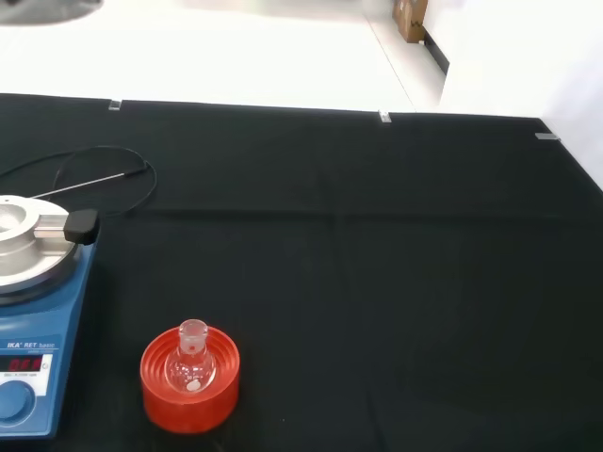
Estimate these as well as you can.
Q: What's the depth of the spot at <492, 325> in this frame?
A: Estimated at 28.0 inches.
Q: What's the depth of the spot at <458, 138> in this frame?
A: Estimated at 42.3 inches.
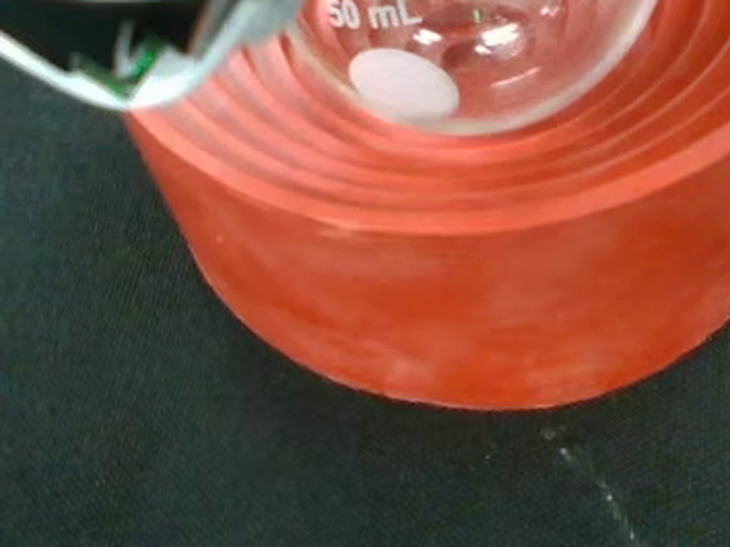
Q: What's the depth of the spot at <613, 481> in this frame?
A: Estimated at 6.2 inches.
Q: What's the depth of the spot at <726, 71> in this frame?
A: Estimated at 5.4 inches.
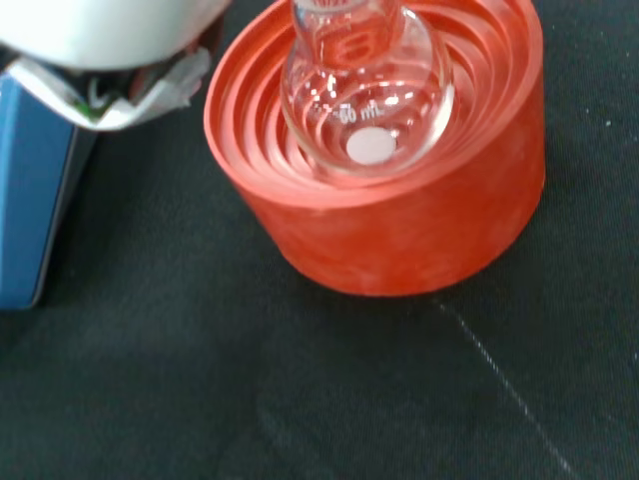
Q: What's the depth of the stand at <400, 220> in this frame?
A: Estimated at 5.9 inches.
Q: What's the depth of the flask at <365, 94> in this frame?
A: Estimated at 6.2 inches.
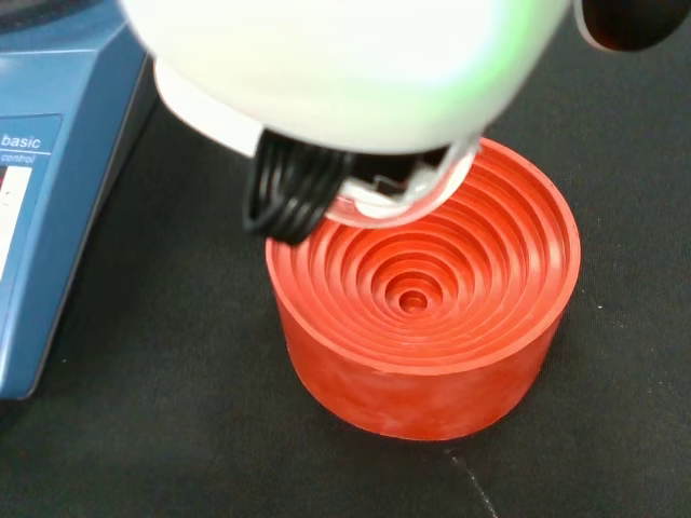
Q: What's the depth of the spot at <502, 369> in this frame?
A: Estimated at 7.2 inches.
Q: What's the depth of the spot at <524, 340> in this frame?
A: Estimated at 7.0 inches.
